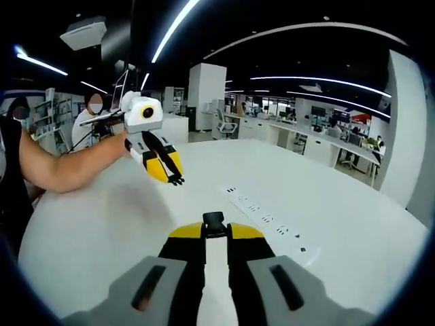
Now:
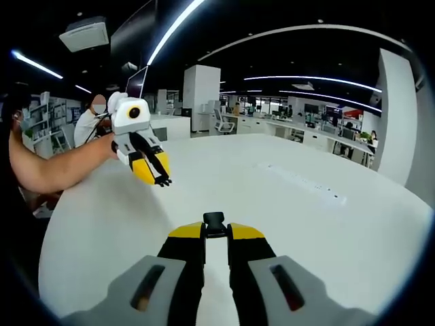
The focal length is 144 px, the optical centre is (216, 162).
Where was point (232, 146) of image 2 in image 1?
[205, 158]
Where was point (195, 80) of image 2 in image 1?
[200, 79]
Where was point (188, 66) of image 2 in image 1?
[193, 65]
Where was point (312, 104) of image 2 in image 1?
[320, 106]
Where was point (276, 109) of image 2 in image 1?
[284, 110]
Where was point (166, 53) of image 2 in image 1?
[170, 51]
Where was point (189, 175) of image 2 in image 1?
[133, 197]
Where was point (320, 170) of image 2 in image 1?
[302, 198]
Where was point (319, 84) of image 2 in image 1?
[328, 86]
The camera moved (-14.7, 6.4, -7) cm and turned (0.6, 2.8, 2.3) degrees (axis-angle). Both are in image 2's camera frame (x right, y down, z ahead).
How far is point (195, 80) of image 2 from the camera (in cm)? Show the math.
In image 1: (200, 79)
Lens distortion: too large to triangulate
Depth ≈ 431.5 cm
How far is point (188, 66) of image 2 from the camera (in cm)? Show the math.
In image 1: (193, 65)
Lens distortion: too large to triangulate
Depth ≈ 447.4 cm
